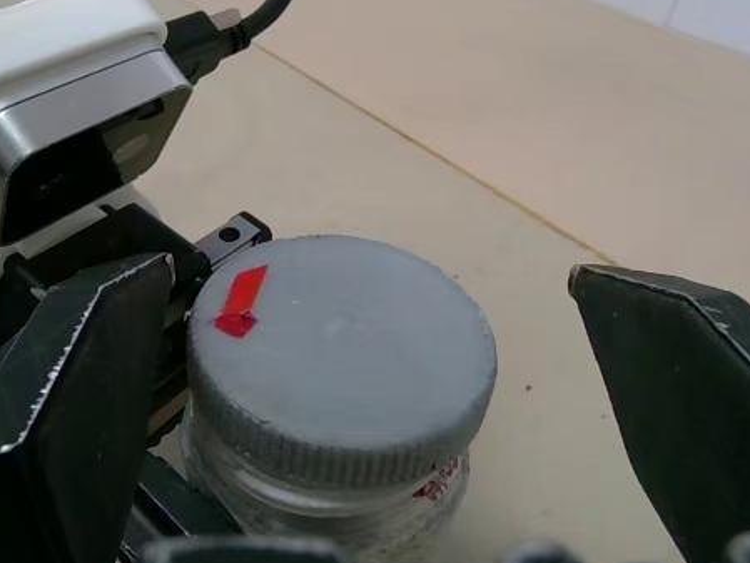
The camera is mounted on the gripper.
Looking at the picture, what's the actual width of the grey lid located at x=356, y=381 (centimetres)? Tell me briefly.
Measured across, the grey lid located at x=356, y=381 comes to 5.1 cm.
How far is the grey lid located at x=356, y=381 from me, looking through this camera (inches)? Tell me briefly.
The z-distance from the camera to the grey lid located at x=356, y=381 is 4.2 in.
